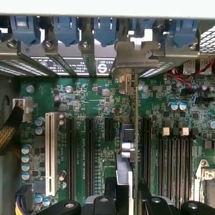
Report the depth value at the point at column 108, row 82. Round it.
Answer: Estimated at 9 inches.
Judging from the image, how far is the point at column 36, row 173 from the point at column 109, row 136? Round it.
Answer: approx 4 inches
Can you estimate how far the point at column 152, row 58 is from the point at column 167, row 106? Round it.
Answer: Estimated: 5 inches.
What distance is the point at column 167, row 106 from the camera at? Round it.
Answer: That's 9 inches.
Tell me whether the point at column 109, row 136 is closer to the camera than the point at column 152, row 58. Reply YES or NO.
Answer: NO
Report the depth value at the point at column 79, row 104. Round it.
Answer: Approximately 9 inches.
